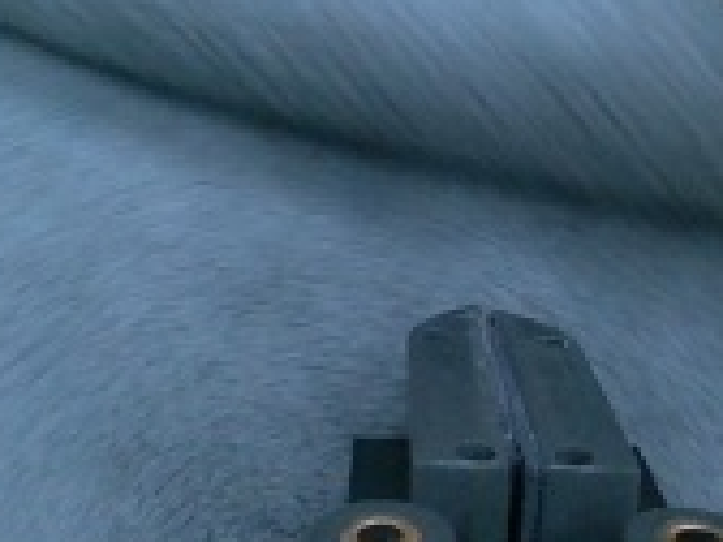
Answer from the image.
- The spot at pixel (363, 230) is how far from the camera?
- 0.16 metres.
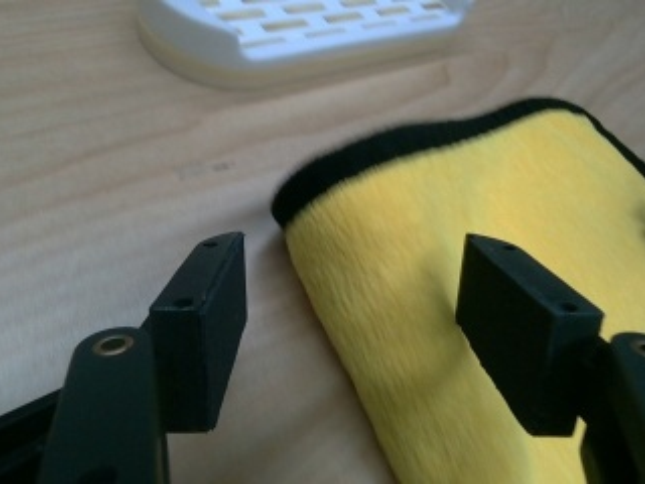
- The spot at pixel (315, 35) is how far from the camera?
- 0.18 metres.
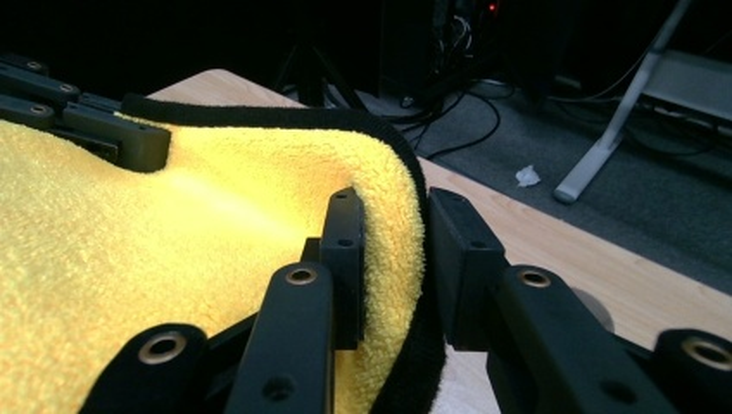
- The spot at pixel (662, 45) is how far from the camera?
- 1.09 metres.
